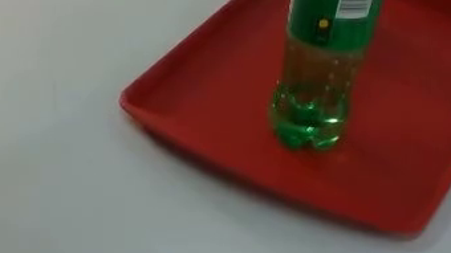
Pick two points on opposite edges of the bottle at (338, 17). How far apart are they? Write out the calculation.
Actual size: about 6.0 cm
Opposite edges: (289, 7), (375, 25)
Apparent size = sqrt((375 - 289)^2 + (25 - 7)^2) = 88 px
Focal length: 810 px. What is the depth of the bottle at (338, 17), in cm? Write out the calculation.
Distance = focal length * actual size / apparent size = 810 * 6.0 / 88 = 55.2 cm
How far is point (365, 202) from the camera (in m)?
0.591
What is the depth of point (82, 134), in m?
0.637
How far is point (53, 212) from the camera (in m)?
0.574
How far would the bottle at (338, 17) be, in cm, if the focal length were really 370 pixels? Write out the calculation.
Distance = focal length * actual size / apparent size = 370 * 6.0 / 88 = 25.2 cm
